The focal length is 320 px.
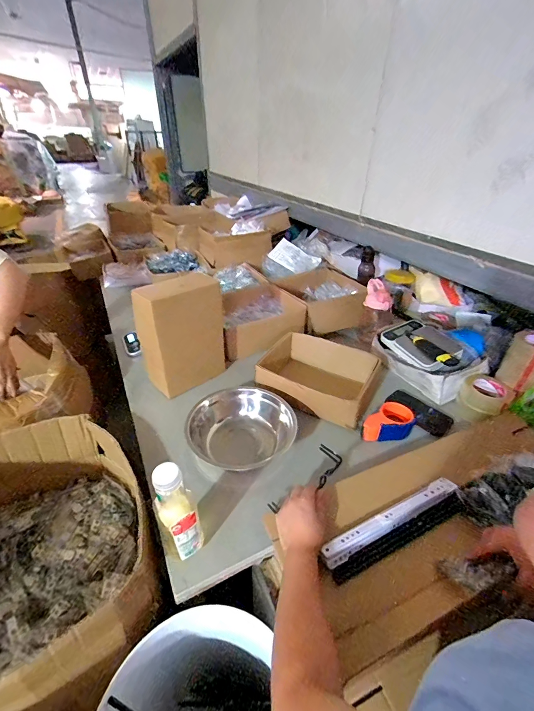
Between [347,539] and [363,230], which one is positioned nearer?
[347,539]

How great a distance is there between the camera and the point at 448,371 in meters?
0.883

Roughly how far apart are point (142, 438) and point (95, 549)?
26.9 cm

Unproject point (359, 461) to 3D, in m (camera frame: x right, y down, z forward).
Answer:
(0.216, 0.248, 0.759)

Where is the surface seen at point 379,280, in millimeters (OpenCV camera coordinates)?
(473, -314, 1359)

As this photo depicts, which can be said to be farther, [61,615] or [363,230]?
[363,230]

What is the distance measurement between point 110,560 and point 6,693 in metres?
0.318

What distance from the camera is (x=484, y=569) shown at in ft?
1.652

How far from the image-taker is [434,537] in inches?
22.13

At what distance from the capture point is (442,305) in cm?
131.6

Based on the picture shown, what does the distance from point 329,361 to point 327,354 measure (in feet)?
0.079

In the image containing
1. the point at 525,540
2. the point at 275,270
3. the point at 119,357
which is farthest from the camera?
the point at 275,270

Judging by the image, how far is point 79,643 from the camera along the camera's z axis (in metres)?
0.458

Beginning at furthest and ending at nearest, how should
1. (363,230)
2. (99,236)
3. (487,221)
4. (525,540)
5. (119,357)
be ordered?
1. (99,236)
2. (363,230)
3. (119,357)
4. (487,221)
5. (525,540)

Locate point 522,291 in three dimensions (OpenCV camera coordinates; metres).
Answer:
(0.646, -0.163, 0.822)

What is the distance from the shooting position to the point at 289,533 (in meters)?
0.540

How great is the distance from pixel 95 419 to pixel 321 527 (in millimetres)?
575

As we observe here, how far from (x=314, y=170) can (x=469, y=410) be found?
1153 millimetres

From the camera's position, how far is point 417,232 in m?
1.068

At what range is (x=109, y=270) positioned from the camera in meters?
1.568

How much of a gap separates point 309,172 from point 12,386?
1393mm

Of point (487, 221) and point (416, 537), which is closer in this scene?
point (416, 537)

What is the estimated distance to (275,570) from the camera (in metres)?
0.608
